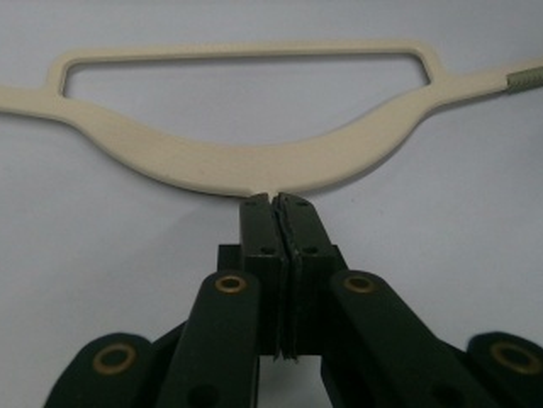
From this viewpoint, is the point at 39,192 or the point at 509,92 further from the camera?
the point at 509,92

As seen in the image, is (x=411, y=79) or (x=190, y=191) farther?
(x=411, y=79)

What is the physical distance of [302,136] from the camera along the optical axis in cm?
13.5

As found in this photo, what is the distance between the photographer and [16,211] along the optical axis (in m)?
0.11

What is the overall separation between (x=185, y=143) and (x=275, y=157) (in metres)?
0.03

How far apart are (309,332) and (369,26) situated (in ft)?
0.47

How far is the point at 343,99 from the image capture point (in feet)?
0.48

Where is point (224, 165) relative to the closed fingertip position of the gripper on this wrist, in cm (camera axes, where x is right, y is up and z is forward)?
(-1.5, 2.0, 1.1)

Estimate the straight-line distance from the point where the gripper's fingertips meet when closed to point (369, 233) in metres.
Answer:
0.03

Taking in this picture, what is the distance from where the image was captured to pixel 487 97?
6.04 inches

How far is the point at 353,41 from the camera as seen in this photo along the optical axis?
0.16 m

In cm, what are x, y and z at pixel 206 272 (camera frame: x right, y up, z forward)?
(-2.0, -2.0, 10.8)

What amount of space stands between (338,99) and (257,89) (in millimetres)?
32

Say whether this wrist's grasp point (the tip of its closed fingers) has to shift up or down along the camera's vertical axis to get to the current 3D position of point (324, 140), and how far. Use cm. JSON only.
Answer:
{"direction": "up", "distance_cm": 3.0}

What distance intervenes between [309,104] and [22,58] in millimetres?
117

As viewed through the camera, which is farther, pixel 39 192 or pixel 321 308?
pixel 39 192

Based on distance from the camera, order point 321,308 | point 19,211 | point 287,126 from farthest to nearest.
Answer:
1. point 287,126
2. point 19,211
3. point 321,308

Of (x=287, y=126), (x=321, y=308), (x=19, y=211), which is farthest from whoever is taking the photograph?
(x=287, y=126)

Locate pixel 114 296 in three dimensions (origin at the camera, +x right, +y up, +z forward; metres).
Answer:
(-0.045, -0.027, 0.102)

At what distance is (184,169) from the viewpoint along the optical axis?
4.80 inches

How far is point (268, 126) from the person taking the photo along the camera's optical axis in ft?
0.45

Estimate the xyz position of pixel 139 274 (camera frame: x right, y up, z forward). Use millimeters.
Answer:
(-39, -21, 106)

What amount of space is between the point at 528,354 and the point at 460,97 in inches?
4.57

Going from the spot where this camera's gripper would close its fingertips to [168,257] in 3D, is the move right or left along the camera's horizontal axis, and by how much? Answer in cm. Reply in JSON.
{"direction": "left", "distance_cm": 3.0}

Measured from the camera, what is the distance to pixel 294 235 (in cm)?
8.1

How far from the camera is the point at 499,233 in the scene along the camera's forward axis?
12.5 cm

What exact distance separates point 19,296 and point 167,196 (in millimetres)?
52
